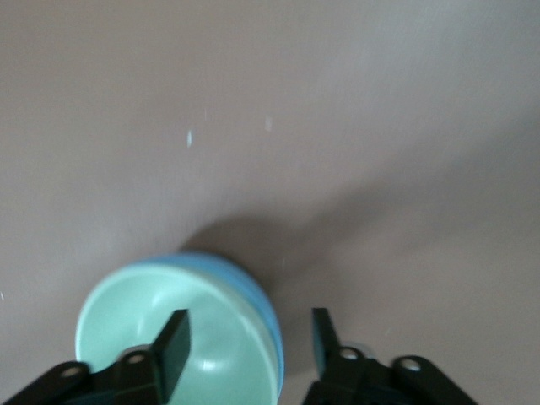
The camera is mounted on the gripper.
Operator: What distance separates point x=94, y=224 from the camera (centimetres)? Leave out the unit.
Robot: 26.0
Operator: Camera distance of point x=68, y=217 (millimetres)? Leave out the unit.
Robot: 263
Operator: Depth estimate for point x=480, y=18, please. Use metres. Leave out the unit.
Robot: 0.192
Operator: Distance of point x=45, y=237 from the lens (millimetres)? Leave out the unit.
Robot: 269
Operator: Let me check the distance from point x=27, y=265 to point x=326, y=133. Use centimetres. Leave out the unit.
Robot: 27.3
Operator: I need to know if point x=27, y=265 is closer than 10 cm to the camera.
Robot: No
